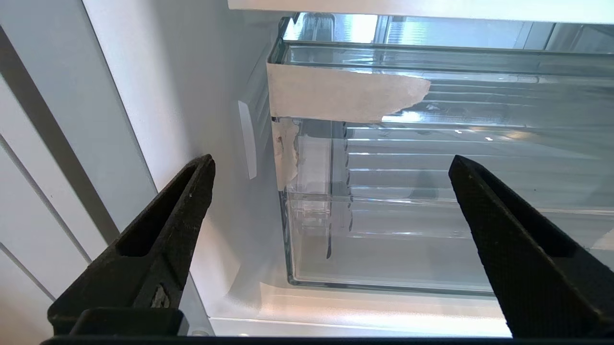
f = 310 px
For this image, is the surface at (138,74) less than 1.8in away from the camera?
no

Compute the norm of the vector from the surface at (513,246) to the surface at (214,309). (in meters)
0.167m

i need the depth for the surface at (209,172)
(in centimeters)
12.0cm

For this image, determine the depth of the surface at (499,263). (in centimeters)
8.8cm

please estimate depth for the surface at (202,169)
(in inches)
4.5in

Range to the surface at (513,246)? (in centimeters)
8.3cm

